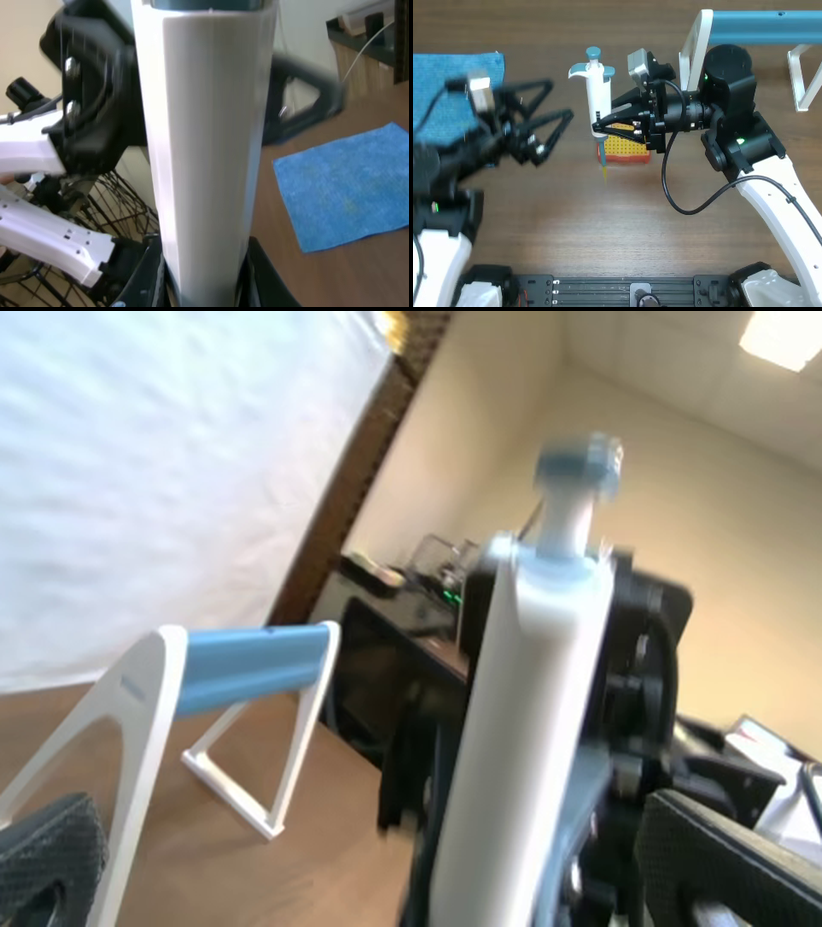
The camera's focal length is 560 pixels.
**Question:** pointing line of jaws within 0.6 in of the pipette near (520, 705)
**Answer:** Nope

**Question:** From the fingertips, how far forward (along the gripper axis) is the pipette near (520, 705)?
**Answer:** 1.4 in

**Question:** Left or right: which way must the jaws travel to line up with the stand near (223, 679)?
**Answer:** Left

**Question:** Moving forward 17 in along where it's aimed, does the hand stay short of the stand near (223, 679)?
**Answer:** Nope

